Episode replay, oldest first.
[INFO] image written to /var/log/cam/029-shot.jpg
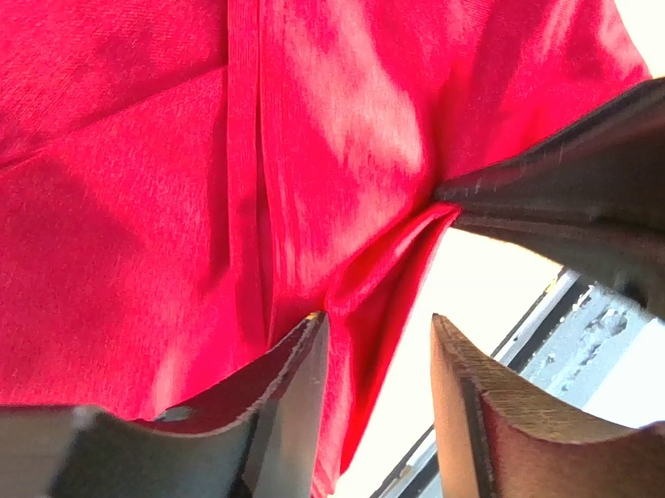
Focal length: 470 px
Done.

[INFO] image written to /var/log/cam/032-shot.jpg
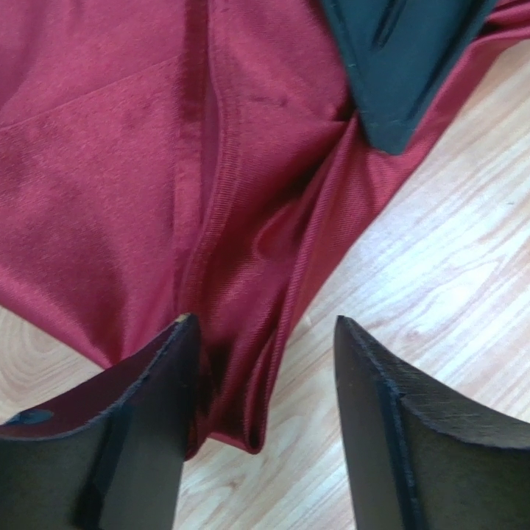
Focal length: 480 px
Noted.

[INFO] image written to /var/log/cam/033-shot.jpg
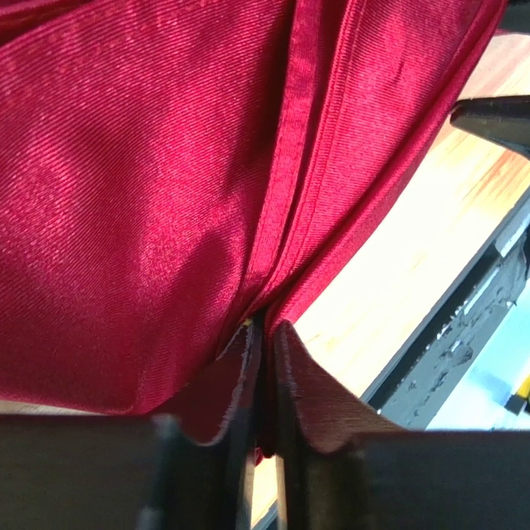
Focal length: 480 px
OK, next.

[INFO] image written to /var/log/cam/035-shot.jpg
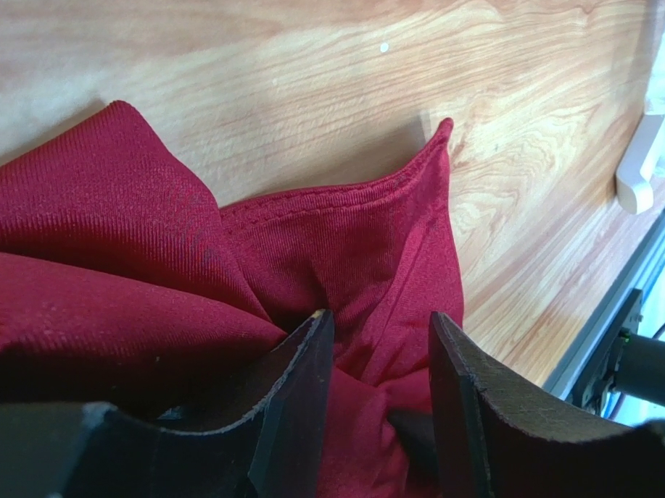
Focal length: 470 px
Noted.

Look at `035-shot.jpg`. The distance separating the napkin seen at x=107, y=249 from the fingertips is 8 centimetres.
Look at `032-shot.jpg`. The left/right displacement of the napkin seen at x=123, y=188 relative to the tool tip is 5 centimetres left.
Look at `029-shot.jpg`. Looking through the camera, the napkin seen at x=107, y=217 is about 12 centimetres away.
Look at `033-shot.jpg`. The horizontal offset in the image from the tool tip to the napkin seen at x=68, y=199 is 4 centimetres left.
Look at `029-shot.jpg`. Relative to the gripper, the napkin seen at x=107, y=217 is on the left.
